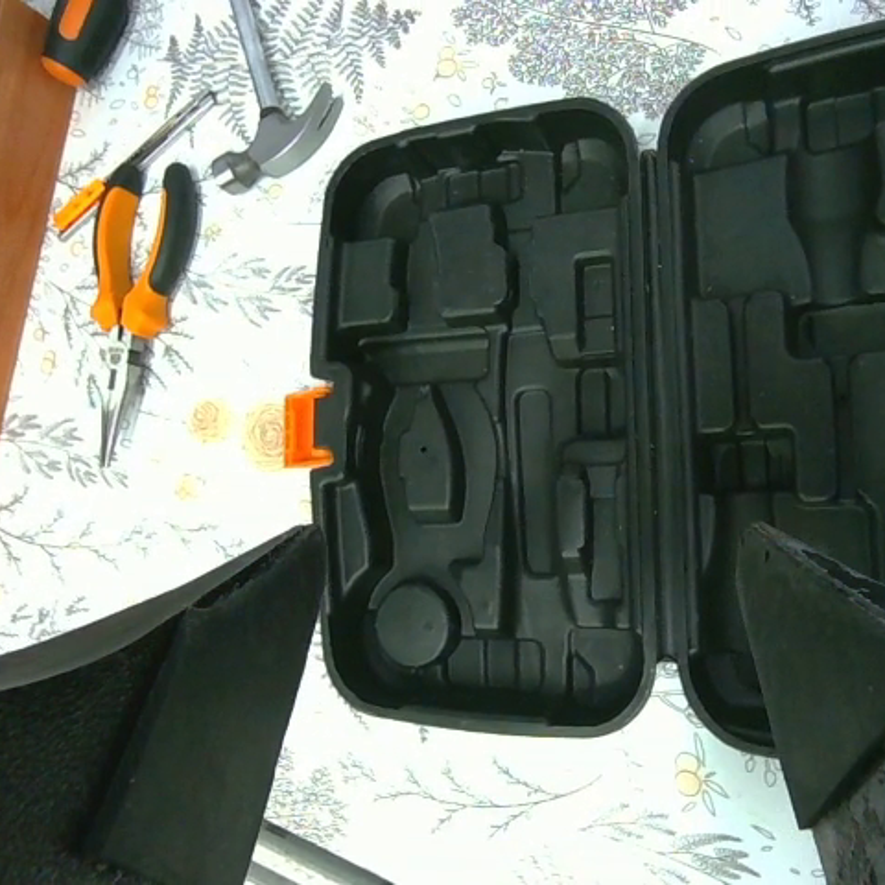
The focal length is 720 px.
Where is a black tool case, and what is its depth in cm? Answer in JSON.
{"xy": [817, 321], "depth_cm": 27.3}
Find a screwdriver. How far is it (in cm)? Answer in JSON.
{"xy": [85, 32], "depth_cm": 38.9}
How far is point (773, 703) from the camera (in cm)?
12.6
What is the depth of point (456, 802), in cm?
31.9
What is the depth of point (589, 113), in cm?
29.1
